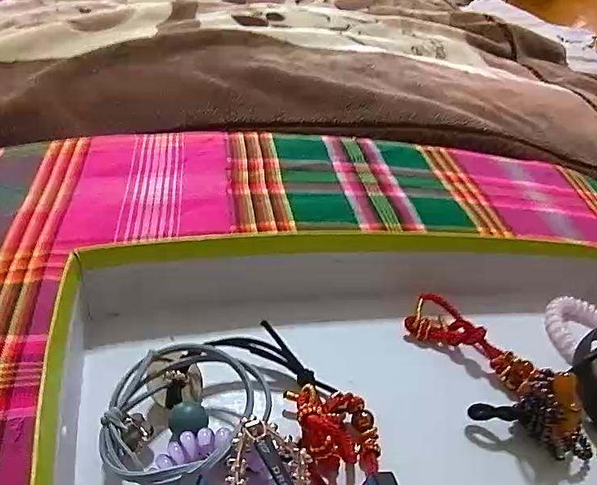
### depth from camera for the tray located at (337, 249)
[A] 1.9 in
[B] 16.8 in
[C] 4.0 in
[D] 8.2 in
D

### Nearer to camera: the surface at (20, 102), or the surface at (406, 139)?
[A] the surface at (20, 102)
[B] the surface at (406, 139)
A

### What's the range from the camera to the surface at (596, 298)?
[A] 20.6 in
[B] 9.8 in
B

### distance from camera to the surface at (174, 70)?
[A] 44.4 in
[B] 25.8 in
B

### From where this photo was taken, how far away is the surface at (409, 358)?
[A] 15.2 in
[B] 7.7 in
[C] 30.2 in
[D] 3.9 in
B

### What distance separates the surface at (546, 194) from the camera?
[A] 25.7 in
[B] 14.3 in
B

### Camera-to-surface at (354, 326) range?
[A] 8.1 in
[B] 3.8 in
A

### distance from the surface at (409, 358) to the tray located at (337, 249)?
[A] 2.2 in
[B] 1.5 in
A

